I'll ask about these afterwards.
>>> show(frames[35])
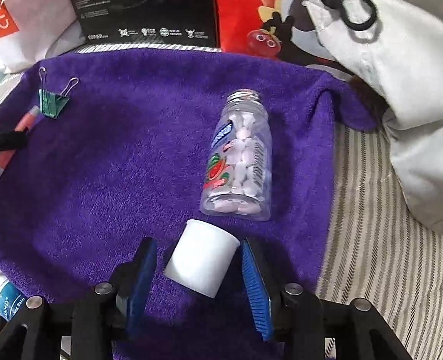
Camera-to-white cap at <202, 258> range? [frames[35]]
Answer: 4.0 in
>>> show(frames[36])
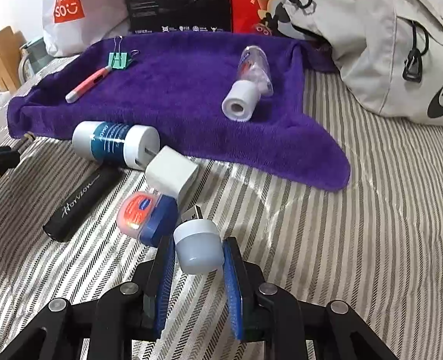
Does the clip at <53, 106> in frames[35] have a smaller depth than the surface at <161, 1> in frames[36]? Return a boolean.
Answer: true
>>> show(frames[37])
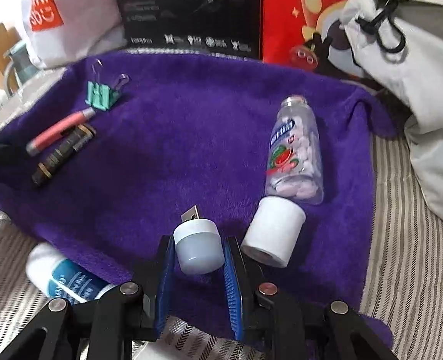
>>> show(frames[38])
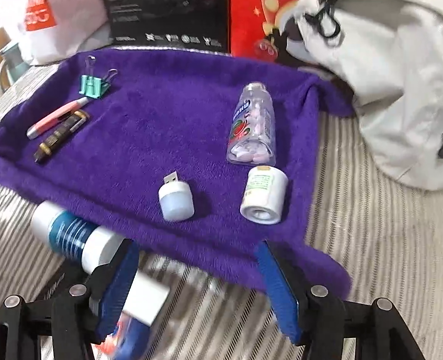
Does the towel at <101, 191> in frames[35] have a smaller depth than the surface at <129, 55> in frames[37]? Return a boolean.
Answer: true
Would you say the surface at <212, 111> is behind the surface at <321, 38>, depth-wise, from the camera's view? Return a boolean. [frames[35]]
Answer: true
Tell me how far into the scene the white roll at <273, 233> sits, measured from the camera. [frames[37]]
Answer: 4.7 in
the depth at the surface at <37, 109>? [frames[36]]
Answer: 8.2 in
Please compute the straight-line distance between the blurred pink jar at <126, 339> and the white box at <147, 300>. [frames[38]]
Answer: 1.2 in
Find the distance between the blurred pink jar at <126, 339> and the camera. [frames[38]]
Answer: 4.3 in
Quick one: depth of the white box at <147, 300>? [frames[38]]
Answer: 4.7 in
